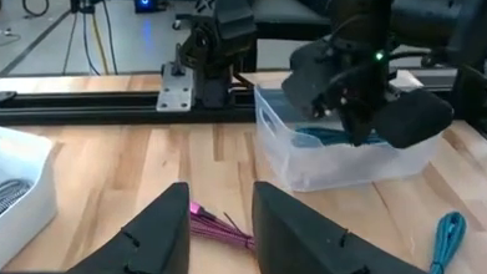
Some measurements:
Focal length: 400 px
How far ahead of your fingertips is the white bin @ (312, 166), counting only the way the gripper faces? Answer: 30.3 centimetres in the pointing direction.
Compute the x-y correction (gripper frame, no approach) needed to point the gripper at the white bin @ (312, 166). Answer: Go 12.8 centimetres right and 13.5 centimetres down.
